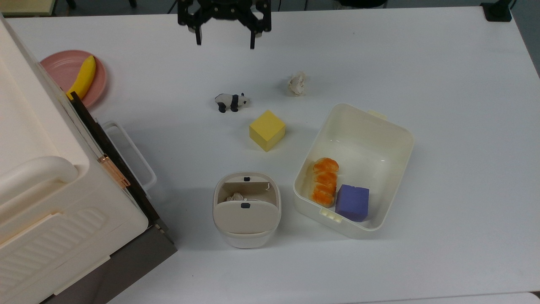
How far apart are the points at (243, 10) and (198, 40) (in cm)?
10.4
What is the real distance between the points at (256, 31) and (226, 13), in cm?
5.7
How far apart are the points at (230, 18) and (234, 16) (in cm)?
1.7
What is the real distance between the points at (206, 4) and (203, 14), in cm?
1.7
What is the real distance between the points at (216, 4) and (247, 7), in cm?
4.7
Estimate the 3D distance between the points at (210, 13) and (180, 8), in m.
0.046
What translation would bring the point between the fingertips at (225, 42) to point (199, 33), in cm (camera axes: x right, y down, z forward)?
-4.2, -0.9, -1.9
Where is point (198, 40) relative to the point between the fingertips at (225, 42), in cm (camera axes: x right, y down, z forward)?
-4.4, 0.2, -1.7
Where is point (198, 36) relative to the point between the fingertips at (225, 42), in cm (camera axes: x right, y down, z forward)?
-4.2, -0.3, -2.6
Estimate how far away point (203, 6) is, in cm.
58.1
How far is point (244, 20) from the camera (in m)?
0.594
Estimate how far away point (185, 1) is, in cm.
57.2
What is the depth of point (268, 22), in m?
0.604
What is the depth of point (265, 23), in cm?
60.6
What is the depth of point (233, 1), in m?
0.542
